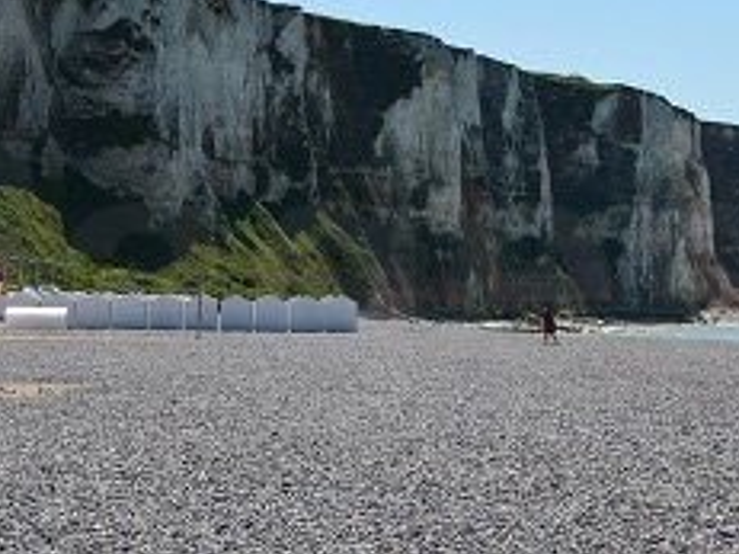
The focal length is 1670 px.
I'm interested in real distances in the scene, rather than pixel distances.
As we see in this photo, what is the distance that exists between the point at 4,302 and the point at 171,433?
2205 inches

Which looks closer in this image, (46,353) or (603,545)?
(603,545)

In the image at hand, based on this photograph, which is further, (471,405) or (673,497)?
(471,405)

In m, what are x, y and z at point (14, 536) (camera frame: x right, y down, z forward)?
(-3.04, 2.22, 14.48)

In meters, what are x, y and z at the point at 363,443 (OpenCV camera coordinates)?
(-0.08, 2.29, 23.04)

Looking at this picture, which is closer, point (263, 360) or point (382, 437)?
point (382, 437)

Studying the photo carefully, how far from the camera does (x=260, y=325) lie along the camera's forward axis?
78461 mm

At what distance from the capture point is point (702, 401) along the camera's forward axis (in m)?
33.4

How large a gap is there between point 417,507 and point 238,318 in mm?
61683

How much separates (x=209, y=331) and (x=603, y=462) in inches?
2274

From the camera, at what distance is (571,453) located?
22.2 m

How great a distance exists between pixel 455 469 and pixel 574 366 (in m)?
31.6

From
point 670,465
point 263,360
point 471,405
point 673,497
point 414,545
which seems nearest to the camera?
point 414,545

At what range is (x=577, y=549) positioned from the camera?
13.9m

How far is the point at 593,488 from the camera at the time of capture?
1819 centimetres

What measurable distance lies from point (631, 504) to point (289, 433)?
8.59 meters

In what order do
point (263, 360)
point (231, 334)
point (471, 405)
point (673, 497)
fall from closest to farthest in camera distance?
point (673, 497), point (471, 405), point (263, 360), point (231, 334)

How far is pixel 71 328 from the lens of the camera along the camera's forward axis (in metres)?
79.1

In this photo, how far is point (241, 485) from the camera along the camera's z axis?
1818 centimetres

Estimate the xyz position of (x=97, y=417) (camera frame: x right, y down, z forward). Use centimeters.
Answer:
(-436, 227, 2711)

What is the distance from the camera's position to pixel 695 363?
55097 mm

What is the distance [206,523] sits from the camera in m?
15.3

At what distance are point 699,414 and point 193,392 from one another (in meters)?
10.4
